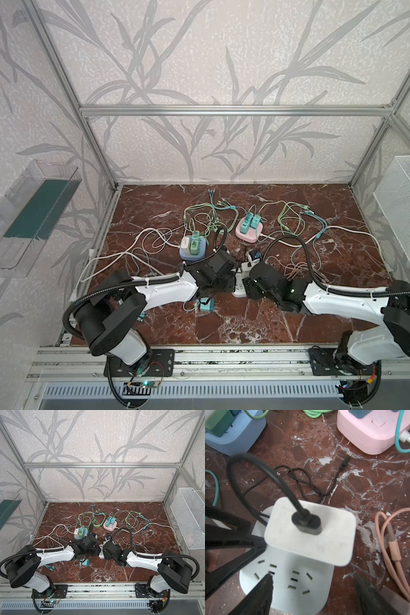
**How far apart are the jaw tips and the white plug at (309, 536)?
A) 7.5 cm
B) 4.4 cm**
B

